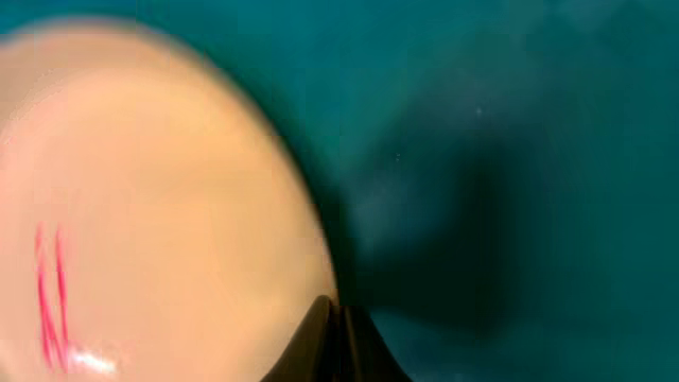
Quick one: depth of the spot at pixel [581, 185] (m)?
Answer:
Estimated at 0.092 meters.
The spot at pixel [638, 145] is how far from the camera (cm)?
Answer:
8.9 centimeters.
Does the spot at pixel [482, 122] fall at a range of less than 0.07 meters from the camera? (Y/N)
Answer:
N
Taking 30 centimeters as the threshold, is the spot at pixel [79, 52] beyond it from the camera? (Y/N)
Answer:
N
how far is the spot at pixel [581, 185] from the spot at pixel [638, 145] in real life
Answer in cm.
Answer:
roughly 1.6 centimeters
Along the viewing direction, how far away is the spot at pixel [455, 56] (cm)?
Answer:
9.9 centimeters, roughly.
